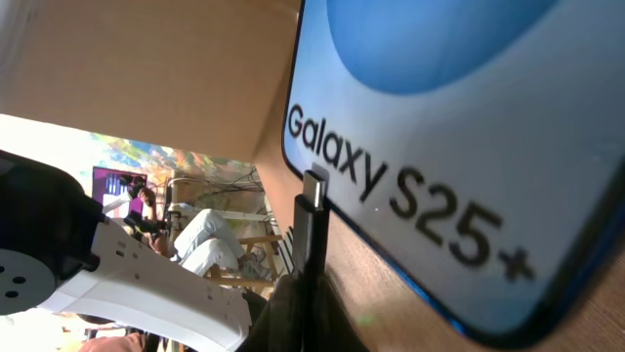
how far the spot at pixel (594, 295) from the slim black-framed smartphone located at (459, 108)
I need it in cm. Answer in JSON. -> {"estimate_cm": 26.5}
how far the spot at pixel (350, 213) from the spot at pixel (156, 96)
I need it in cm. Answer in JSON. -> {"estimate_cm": 76.9}
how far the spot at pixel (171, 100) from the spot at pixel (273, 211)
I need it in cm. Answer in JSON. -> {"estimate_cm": 35.2}
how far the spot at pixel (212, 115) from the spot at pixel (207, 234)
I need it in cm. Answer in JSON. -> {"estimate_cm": 121.0}
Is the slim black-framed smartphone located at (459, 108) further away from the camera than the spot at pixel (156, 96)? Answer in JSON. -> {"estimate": false}
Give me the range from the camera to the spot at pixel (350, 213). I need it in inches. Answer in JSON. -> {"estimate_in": 2.5}
